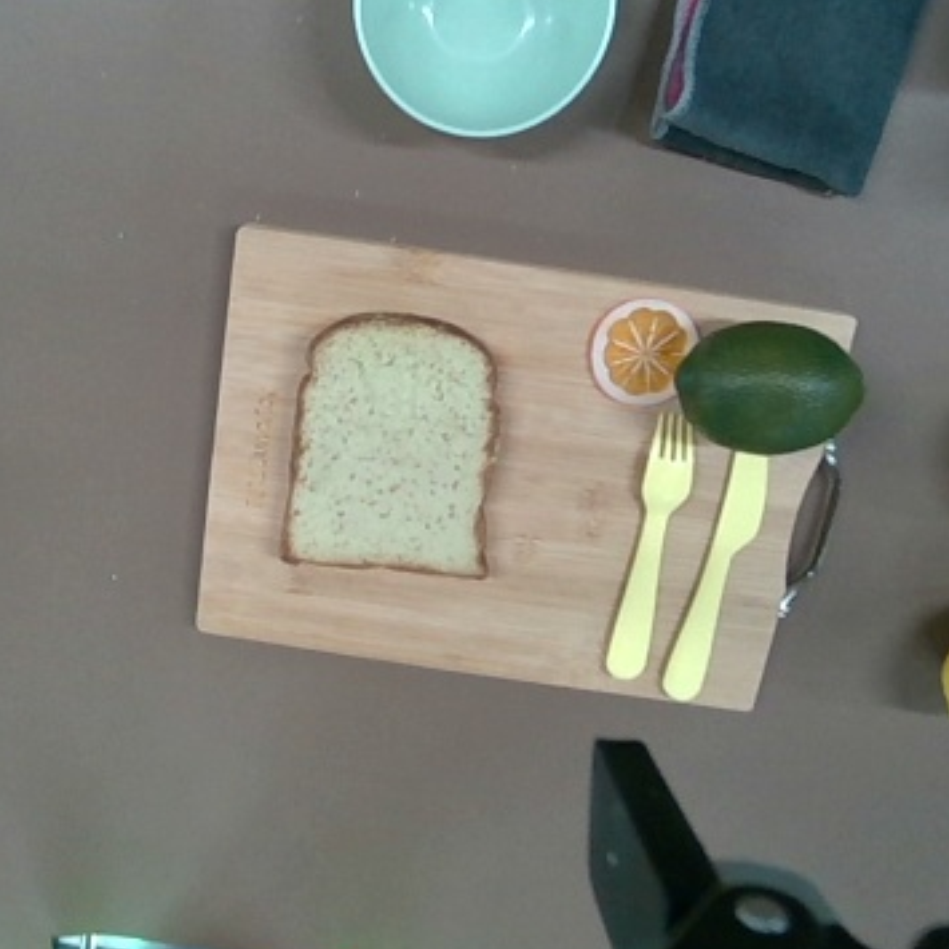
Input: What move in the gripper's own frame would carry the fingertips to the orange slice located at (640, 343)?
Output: 0.159 meters right / 0.038 meters up / 0.385 meters forward
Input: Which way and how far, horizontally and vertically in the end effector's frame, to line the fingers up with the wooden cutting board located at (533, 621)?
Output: 0.111 meters right / 0.124 meters down
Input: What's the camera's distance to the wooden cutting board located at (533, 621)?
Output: Around 0.592 meters
